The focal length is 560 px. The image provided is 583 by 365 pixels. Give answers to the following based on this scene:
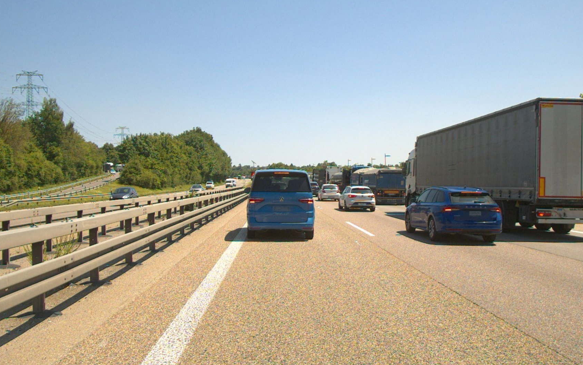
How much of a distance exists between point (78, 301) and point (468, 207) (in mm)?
10136

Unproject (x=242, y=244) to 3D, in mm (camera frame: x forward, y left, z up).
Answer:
(14195, 1257, -1520)

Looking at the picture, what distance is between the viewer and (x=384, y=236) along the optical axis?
17.0 m

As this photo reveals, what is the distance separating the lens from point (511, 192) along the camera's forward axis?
708 inches

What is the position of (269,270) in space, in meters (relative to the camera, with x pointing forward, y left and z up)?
(10.03, 0.40, -1.51)

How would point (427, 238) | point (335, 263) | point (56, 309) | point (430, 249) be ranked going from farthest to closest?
point (427, 238)
point (430, 249)
point (335, 263)
point (56, 309)

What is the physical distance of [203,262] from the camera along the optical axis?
35.6 ft

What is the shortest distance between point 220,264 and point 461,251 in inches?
232

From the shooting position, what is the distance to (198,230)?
60.7 ft

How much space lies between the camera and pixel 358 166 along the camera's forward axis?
5643 centimetres

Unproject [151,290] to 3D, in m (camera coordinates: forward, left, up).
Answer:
(8.15, 2.06, -1.51)

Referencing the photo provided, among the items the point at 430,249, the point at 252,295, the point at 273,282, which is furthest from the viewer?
the point at 430,249

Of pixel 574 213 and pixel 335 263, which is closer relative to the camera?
pixel 335 263

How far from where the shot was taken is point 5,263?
445 inches

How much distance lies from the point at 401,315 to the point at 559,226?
14.7 meters

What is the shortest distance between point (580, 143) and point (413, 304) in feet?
37.1

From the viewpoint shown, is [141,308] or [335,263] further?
[335,263]

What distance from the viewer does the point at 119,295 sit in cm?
780

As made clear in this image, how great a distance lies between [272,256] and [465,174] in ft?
41.6

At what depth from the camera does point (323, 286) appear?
8436 millimetres

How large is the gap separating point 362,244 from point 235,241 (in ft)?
11.3

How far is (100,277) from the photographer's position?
30.4ft
